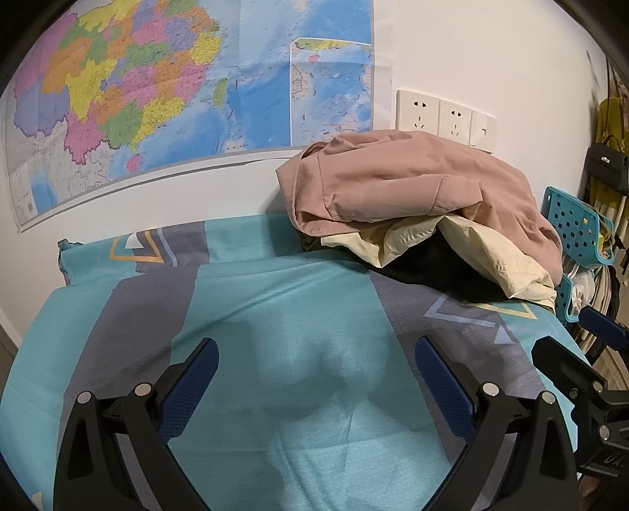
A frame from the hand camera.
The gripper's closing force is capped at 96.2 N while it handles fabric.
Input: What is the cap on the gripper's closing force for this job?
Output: The closing force is capped at 96.2 N.
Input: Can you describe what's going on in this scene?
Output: Two dark gripper jaws with blue pads reach in over a bed covered in teal and grey patterned fabric. A heap of pink, cream and black clothing sits on the bedding near a white wall. A colourful map hangs on the wall, and a blue basket and other belongings are off to the right.
Input: Give me the range from the camera to the big colourful paper map near (157, 98).
Output: The big colourful paper map near (157, 98) appears at a camera distance of 26.3 centimeters.
Input: Camera-to-pixel (206, 178) range?
Output: Seen from the camera, pixel (206, 178) lies at a depth of 35.9 centimeters.
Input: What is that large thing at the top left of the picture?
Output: It is a colourful map fixed to the wall.
Input: Please tell me the depth of pixel (203, 227) as seen from the camera.
Output: Judging by eye, pixel (203, 227) is 39.2 centimeters from the camera.
Input: Estimate the camera's range to pixel (271, 301).
Output: The distance between the lens and pixel (271, 301) is 30.0 centimeters.
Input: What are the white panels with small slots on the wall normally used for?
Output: Plugging in electrical devices
